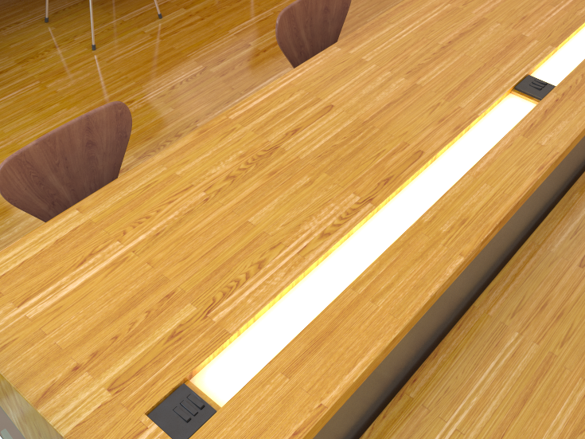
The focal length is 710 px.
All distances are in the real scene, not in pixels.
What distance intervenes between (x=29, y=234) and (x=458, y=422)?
3.44 ft

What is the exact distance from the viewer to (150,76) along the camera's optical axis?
3.06 metres

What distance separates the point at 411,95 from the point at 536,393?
854mm

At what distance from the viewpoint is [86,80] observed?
9.91 ft

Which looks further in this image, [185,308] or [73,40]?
[73,40]

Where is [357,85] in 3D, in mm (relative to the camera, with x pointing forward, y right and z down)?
(2023, 187, -385)

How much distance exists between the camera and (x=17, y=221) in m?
2.40

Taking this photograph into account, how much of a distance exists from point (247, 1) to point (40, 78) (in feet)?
3.80

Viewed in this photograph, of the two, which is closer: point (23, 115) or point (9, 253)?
point (9, 253)

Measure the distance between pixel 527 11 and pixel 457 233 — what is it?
1149 mm

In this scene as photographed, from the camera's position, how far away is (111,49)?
10.5 feet

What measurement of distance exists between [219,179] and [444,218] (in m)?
0.54

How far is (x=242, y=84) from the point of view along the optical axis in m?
3.05

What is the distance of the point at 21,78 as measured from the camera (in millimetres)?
3002

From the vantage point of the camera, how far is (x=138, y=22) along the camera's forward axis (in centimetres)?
339

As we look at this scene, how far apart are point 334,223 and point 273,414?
50 cm

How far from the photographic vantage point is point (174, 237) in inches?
61.4

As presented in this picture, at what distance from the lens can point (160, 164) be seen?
68.3 inches

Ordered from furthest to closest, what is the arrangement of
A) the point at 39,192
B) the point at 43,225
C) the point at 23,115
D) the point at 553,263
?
the point at 23,115
the point at 553,263
the point at 39,192
the point at 43,225

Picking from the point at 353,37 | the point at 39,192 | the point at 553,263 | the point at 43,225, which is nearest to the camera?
the point at 43,225

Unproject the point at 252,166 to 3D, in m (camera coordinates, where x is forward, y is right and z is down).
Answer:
(1.75, -0.10, -0.13)

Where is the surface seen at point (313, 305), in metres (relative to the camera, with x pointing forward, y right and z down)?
(1.48, 0.04, 0.18)

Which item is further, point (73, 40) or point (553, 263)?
point (73, 40)
